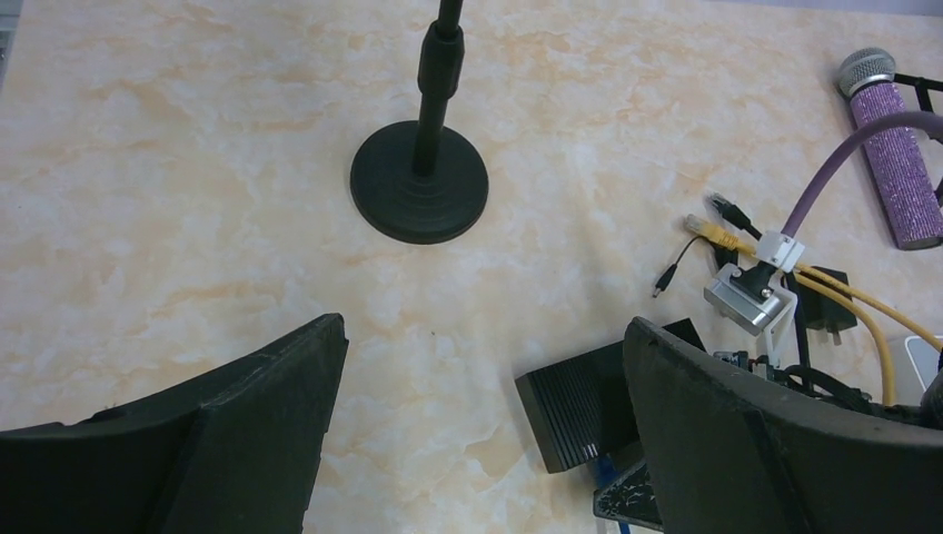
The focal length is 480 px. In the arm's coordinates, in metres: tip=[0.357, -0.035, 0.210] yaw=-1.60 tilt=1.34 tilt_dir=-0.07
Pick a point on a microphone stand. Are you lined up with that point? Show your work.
Microphone stand: at (417, 169)
Where the gripper would land if it went straight down: (426, 425)
Gap right in the picture ≈ -0.020 m
Gap up in the picture ≈ 0.180 m
Picture right, in the arm's axes = (cos(yaw), sin(yaw)) = (cos(-1.60), sin(-1.60)) = (-0.029, -1.000)
Picture up, in the arm's axes = (-sin(yaw), cos(yaw)) = (1.000, -0.029)
Move = gap right × picture right + gap up × picture up = -0.020 × (-0.029, -1.000) + 0.180 × (1.000, -0.029) = (0.181, 0.015) m
Goal = tip + move = (0.357, -0.035) + (0.181, 0.015) = (0.538, -0.020) m
Distance to move = √(0.181² + 0.015²) = 0.182 m
Lined up (within 0.02 m)? 0.182 ≥ 0.02, so no
